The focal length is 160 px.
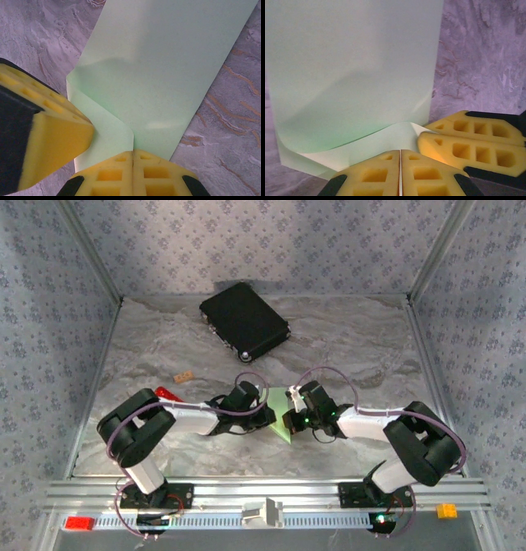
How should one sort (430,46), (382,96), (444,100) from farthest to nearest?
1. (444,100)
2. (430,46)
3. (382,96)

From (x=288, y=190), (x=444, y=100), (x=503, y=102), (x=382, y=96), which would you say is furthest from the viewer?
(x=503, y=102)

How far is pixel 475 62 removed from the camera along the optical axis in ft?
0.59

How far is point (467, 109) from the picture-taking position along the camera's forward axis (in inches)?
7.46

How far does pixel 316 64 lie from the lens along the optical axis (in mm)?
65

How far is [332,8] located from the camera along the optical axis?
65 millimetres

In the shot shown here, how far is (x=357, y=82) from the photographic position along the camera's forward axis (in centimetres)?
8.0

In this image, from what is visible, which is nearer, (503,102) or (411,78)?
(411,78)

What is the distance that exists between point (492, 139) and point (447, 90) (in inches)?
2.35

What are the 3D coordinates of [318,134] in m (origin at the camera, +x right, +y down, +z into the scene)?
(-0.035, 0.017, 0.072)

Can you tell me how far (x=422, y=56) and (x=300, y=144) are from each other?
0.290 ft

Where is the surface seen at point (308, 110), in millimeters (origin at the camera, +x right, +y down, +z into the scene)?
(-37, 5, 67)

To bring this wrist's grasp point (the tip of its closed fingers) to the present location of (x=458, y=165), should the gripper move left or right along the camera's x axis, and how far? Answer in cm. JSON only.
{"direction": "right", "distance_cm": 3.3}

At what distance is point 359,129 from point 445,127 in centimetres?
6.0

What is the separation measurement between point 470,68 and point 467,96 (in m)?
0.03

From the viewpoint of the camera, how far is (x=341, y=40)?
0.07m

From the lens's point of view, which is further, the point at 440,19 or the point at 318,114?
the point at 440,19

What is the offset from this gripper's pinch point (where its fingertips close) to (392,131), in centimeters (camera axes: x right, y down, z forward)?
(-0.5, -1.4, 1.1)

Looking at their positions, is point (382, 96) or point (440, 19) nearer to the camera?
point (382, 96)

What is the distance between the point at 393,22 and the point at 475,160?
9.1 cm

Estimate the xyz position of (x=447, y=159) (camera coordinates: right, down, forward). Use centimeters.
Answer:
(2.9, 3.6, 9.4)

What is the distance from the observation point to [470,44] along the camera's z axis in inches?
6.34

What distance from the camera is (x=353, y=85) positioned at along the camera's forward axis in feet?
0.26

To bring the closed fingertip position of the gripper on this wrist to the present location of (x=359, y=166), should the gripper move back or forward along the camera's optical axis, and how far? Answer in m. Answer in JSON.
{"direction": "back", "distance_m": 0.023}

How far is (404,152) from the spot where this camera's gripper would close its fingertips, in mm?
12

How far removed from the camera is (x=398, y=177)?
0.205ft

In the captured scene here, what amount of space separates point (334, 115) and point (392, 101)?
3.7 cm
